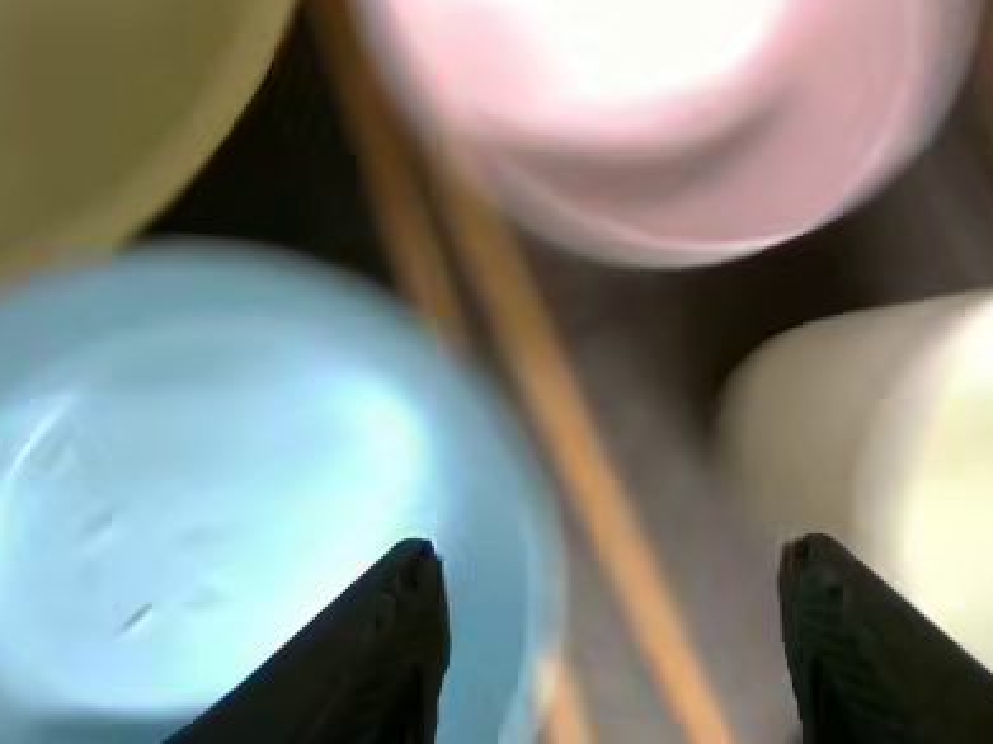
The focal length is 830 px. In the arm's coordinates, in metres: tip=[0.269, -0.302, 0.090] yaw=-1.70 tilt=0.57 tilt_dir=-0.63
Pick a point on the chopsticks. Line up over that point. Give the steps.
Chopsticks: at (549, 443)
Where the gripper would land: (478, 451)
Error right in the image ≈ 0.018 m
Error up in the image ≈ 0.000 m
Image right, in the arm's axes = (cos(yaw), sin(yaw)) = (cos(-1.70), sin(-1.70)) = (-0.129, -0.992)
Image up, in the arm's axes = (-sin(yaw), cos(yaw)) = (0.992, -0.129)
Move = error right * image right + error up * image up = 0.018 * (-0.129, -0.992) + 0.000 * (0.992, -0.129) = (-0.002, -0.018) m
Goal = tip + move = (0.269, -0.302) + (-0.002, -0.018) = (0.267, -0.320) m
Length of the move = sqrt((-0.002)^2 + (-0.018)^2) = 0.018 m
Lined up already (within 0.02 m)? 0.018 < 0.02, so yes
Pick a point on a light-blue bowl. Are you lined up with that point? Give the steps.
Light-blue bowl: at (92, 516)
Where the gripper would land: (478, 451)
Error right in the image ≈ -0.077 m
Error up in the image ≈ -0.010 m
Image right, in the arm's axes = (cos(yaw), sin(yaw)) = (cos(-1.70), sin(-1.70)) = (-0.129, -0.992)
Image up, in the arm's axes = (-sin(yaw), cos(yaw)) = (0.992, -0.129)
Move = error right * image right + error up * image up = -0.077 * (-0.129, -0.992) + (-0.010) * (0.992, -0.129) = (0.000, 0.078) m
Goal = tip + move = (0.269, -0.302) + (0.000, 0.078) = (0.269, -0.224) m
Length of the move = sqrt(0.000^2 + 0.078^2) = 0.078 m
Lined up (within 0.02 m)? 0.078 >= 0.02, so no
